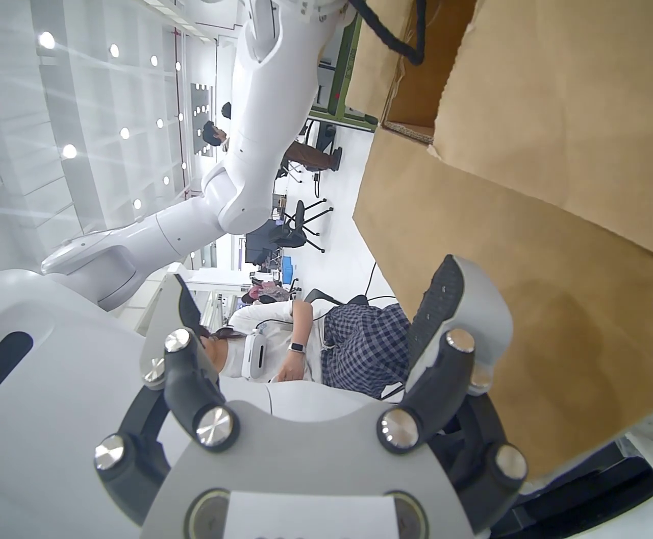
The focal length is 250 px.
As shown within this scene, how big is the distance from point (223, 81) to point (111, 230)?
695.4 cm

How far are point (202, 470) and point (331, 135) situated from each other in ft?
11.018

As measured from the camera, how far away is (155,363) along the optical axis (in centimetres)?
7.9

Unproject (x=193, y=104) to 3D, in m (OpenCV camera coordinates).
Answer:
(-2.968, -3.776, 5.739)

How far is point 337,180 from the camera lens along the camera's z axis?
2.947 metres

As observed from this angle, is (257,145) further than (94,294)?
No

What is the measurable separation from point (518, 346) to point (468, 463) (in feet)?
0.244

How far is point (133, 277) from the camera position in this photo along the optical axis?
1.371 feet

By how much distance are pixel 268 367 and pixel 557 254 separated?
0.958 metres

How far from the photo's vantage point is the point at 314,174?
12.098 ft

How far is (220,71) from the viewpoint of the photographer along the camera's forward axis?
554.8cm

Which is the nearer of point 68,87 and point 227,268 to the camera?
point 68,87

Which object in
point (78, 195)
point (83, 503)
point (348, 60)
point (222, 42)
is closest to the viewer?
point (83, 503)

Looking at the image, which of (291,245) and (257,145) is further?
(291,245)

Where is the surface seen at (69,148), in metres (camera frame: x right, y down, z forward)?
(-3.884, -1.767, 3.575)

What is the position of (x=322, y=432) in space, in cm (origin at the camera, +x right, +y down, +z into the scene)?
(0.2, 4.1, 5.7)

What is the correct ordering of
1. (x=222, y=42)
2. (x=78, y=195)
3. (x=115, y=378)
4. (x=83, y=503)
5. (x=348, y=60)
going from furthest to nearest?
(x=222, y=42) > (x=78, y=195) > (x=348, y=60) > (x=115, y=378) > (x=83, y=503)

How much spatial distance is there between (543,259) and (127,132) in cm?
630.6

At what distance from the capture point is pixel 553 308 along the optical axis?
0.320 ft

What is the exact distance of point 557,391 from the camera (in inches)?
3.64

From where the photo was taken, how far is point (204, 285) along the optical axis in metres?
5.431

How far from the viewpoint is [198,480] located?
0.163 ft

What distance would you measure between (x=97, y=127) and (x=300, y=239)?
4.133 m
